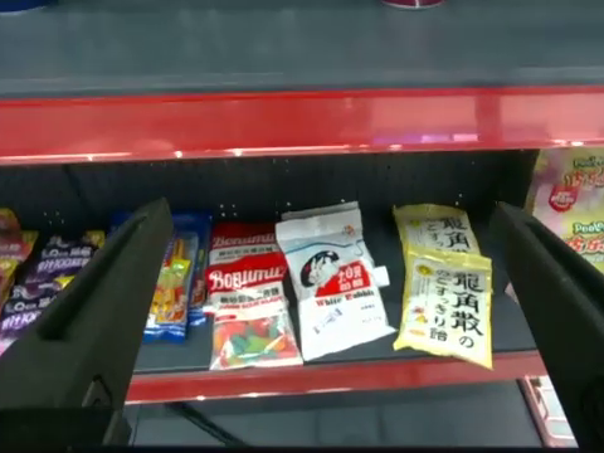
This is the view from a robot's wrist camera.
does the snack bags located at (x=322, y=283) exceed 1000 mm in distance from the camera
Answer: no
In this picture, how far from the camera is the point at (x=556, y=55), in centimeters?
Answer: about 29.1 cm
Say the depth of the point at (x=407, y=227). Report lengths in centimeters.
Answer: about 73.0 cm
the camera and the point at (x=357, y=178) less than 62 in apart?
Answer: yes
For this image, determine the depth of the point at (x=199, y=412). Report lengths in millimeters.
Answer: about 909 mm
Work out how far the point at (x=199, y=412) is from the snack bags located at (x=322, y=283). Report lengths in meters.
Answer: about 0.511 m
